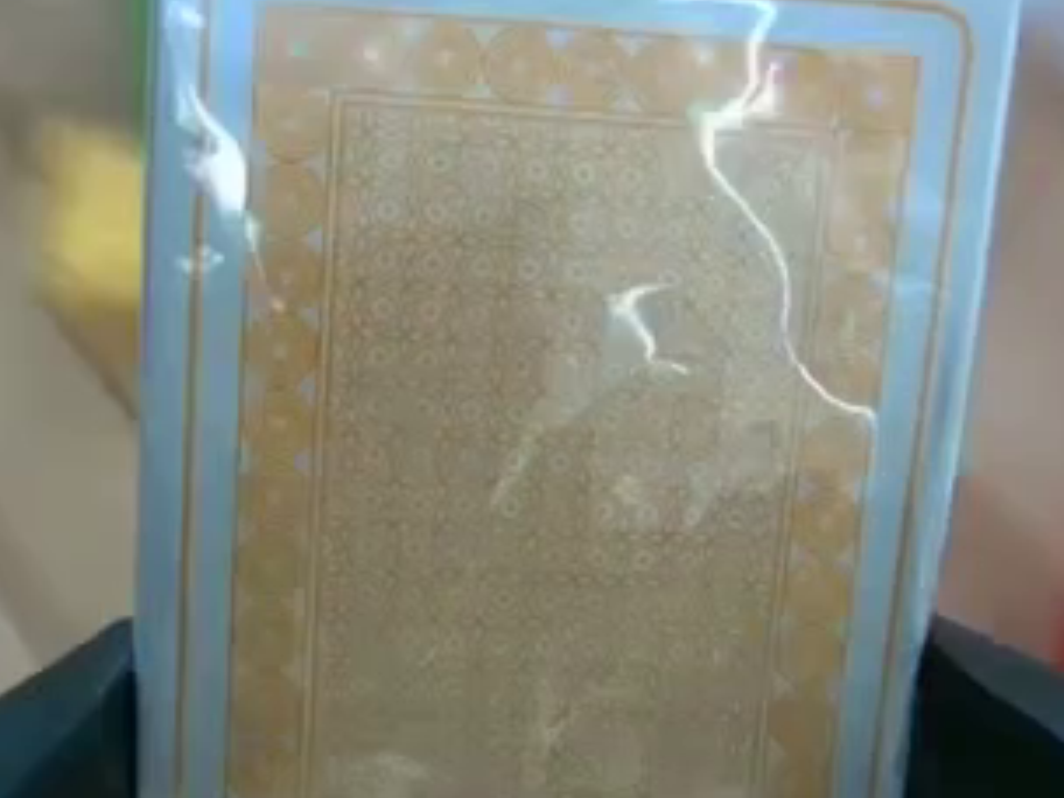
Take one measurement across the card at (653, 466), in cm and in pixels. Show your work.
Actual size ≈ 6.4 cm
Opposite edges: (146, 439), (950, 482)
Apparent size = √((950 - 146)² + (482 - 439)²) = 805 px
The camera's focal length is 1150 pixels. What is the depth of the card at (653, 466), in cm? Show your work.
Depth = focal length · actual size / apparent size = 1150 · 6.4 / 805 = 9.1 cm
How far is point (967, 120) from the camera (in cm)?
8.7
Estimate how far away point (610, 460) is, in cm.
9.0
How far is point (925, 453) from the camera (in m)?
0.091
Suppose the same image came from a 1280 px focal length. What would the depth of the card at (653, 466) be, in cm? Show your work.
Depth = focal length · actual size / apparent size = 1280 · 6.4 / 805 = 10.2 cm
